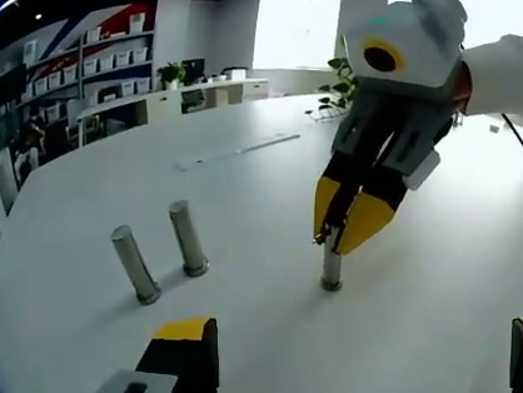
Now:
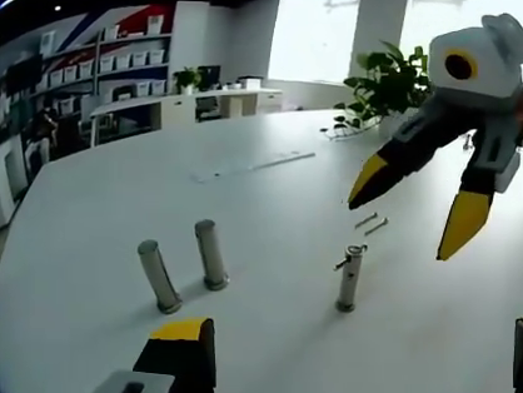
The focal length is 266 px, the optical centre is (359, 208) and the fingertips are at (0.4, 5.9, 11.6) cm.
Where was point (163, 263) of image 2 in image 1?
[138, 251]
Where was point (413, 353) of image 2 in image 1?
[406, 333]
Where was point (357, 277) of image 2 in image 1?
[340, 253]
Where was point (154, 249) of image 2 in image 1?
[128, 236]
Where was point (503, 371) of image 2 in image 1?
[501, 364]
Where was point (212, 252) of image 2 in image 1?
[189, 237]
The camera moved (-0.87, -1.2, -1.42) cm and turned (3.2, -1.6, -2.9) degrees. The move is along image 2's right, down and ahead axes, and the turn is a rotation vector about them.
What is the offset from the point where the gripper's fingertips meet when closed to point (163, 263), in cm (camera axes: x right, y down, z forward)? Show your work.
Match in image 1: (138, 251)
Lens distortion: too large to triangulate
Depth ≈ 16.8 cm
Right of the camera ≈ -15.8 cm
Down from the camera ≈ 4.4 cm
Offset = (right, down, depth) - fingertips = (-15.8, 4.4, 16.8) - (0.4, 5.9, 11.6) = (-16.2, -1.5, 5.2) cm
Is that point where the fingertips would close? no
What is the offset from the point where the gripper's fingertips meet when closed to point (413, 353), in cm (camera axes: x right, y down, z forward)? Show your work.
Match in image 1: (406, 333)
Lens distortion: too large to triangulate
Depth ≈ 18.9 cm
Right of the camera ≈ 4.4 cm
Down from the camera ≈ 11.8 cm
Offset = (right, down, depth) - fingertips = (4.4, 11.8, 18.9) - (0.4, 5.9, 11.6) = (4.0, 5.9, 7.3) cm
Is that point where the fingertips would close? no
